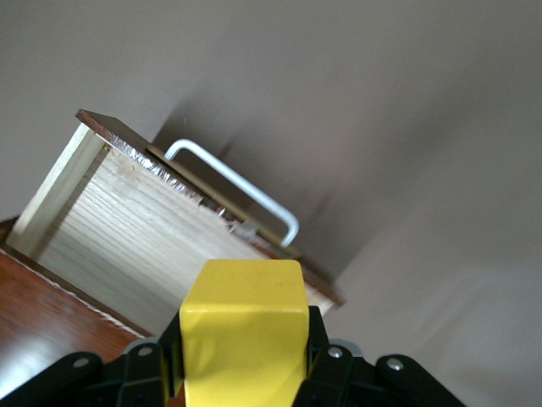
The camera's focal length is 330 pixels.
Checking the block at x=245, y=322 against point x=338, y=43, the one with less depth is the block at x=245, y=322.
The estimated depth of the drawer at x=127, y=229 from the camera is 39.6 cm.
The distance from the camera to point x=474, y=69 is 46.6 cm.
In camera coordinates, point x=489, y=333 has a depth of 55.5 cm.
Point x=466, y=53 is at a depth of 46.2 cm.
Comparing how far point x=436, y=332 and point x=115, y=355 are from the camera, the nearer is point x=115, y=355.
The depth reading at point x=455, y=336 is 55.6 cm.
